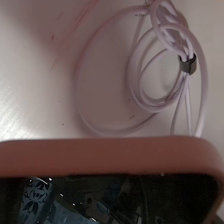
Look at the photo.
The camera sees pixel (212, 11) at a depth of 212 millimetres.
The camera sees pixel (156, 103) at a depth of 240 millimetres.
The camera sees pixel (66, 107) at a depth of 192 millimetres.
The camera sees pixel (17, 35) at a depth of 146 millimetres.
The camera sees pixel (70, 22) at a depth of 158 millimetres.
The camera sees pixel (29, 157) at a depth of 65 millimetres.
